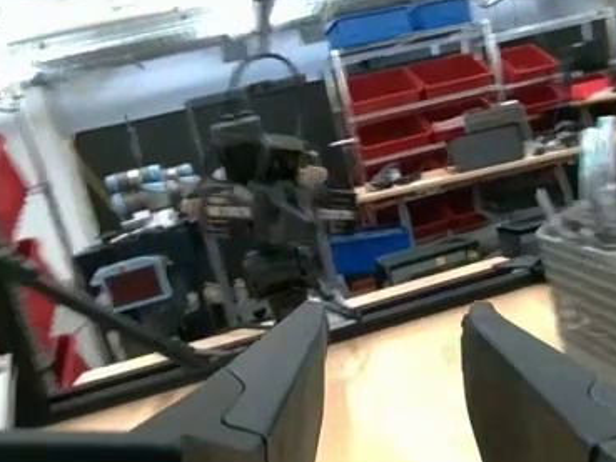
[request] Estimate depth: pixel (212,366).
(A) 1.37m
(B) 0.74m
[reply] (B) 0.74m
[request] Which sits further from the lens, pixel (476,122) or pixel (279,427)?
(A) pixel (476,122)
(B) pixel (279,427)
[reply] (A) pixel (476,122)
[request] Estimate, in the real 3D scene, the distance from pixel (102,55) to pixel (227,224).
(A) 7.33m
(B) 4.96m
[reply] (B) 4.96m
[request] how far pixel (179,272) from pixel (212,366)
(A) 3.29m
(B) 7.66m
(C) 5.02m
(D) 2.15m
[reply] (D) 2.15m
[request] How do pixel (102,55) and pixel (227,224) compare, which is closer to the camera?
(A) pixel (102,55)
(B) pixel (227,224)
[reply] (B) pixel (227,224)
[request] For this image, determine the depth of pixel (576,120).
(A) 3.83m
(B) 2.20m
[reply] (A) 3.83m
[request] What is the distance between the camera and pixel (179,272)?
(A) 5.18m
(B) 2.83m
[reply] (B) 2.83m
